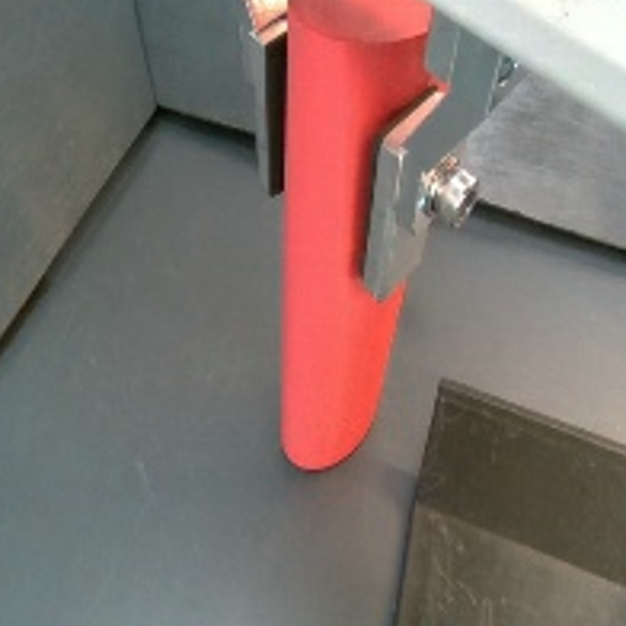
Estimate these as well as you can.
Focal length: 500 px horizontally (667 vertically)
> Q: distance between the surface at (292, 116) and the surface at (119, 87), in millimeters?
Estimated: 220 millimeters.
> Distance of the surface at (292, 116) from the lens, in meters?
0.141 meters from the camera.
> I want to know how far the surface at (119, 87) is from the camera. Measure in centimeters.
The surface at (119, 87) sits about 31.5 centimeters away.
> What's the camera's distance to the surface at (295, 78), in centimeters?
Around 13.1 centimeters.
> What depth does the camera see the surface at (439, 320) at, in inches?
I'd say 10.5 inches.
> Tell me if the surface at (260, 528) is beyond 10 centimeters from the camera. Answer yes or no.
Yes
